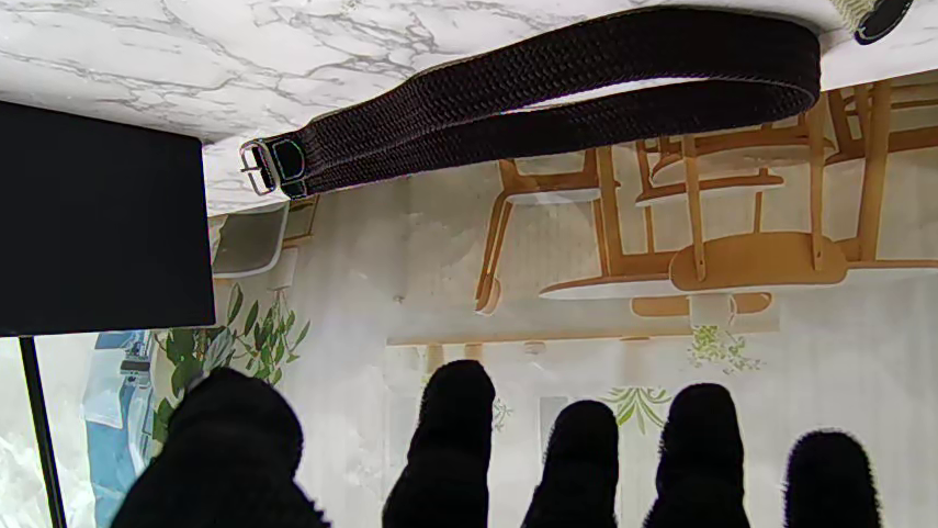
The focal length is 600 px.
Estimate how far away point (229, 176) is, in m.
0.579
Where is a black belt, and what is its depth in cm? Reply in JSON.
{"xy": [447, 121], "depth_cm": 36.6}
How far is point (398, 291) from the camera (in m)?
0.813
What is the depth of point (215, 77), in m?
0.348
